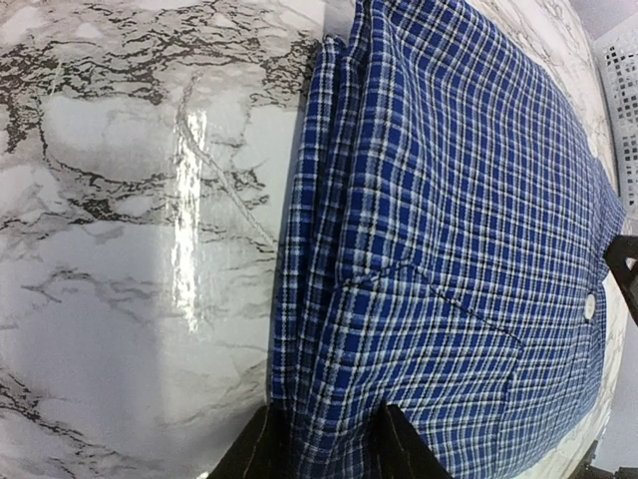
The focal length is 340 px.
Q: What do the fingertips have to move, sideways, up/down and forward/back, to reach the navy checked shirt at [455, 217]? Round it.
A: 0.04 m right, 0.05 m up and 0.03 m forward from the fingertips.
